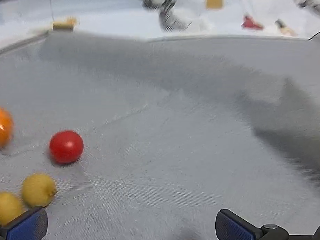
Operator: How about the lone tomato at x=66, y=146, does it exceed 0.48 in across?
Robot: yes
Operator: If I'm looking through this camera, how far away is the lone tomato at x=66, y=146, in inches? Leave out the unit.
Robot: 8.4
